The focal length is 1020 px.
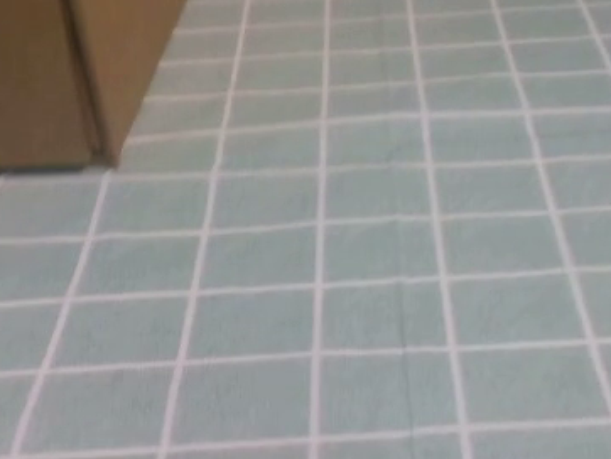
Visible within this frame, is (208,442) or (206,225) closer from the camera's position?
(208,442)

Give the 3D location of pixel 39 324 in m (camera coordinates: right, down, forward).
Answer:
(-0.097, 0.035, 0.378)

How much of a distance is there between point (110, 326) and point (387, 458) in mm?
120

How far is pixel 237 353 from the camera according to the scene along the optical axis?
1.166 ft

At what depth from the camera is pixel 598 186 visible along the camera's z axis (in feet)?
1.379

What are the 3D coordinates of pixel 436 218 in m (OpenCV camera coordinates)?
(0.053, -0.004, 0.410)

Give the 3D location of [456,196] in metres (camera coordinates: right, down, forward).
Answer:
(0.063, -0.014, 0.423)

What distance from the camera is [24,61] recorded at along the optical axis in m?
0.428

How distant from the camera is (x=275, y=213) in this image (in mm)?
423

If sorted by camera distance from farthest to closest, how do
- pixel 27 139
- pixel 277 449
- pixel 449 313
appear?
pixel 27 139 > pixel 449 313 > pixel 277 449

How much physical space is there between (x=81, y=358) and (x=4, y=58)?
14.0cm

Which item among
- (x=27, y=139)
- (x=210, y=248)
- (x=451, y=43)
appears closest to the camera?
(x=210, y=248)

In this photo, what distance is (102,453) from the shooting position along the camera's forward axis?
0.324 m

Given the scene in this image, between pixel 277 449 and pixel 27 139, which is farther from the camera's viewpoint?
pixel 27 139

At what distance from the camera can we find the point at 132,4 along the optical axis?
0.490m

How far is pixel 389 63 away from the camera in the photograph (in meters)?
0.526

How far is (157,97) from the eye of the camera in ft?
1.694

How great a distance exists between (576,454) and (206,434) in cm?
11.5

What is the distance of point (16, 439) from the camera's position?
33.3cm

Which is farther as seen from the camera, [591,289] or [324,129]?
[324,129]

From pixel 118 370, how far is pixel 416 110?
0.204 m

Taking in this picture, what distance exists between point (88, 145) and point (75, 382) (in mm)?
135

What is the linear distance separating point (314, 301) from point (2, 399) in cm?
11.2
